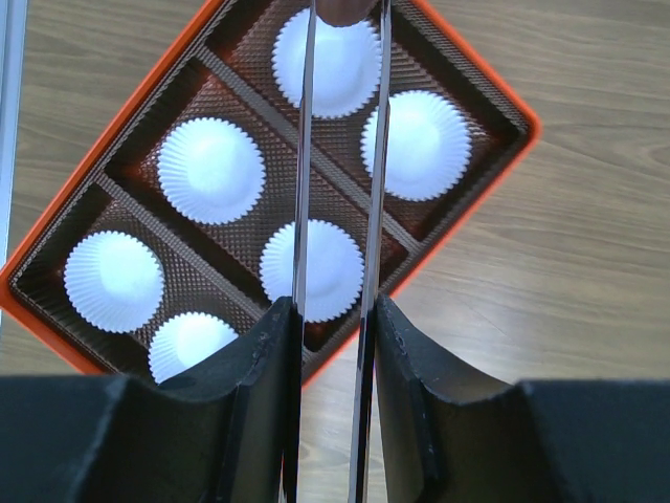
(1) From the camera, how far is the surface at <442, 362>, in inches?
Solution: Approximately 3.4 inches.
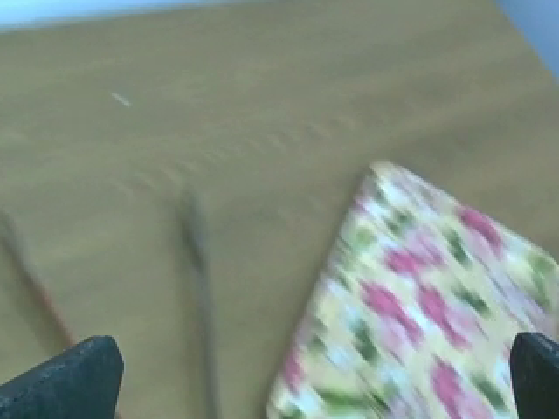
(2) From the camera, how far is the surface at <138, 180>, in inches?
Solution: Approximately 22.5 inches.
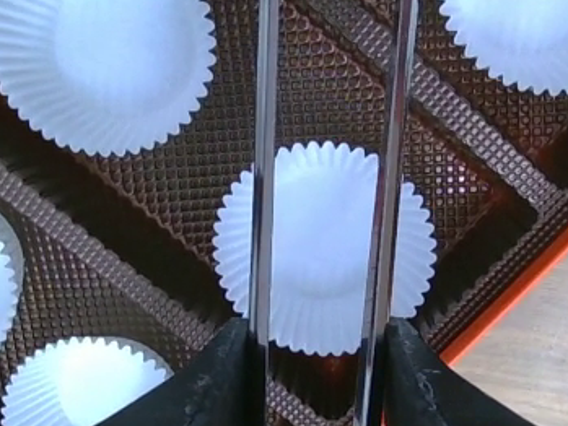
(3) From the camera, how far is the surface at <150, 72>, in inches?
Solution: Approximately 7.8 inches.
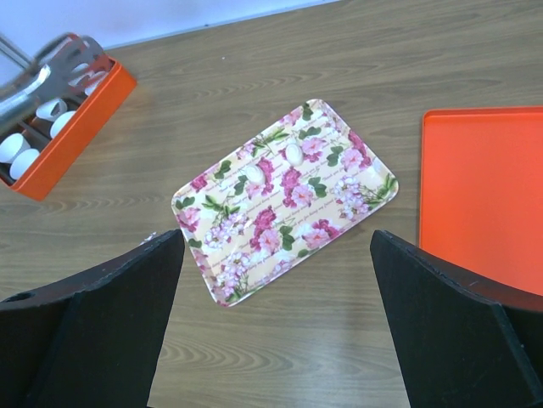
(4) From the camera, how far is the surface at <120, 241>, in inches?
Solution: Approximately 21.9 inches.
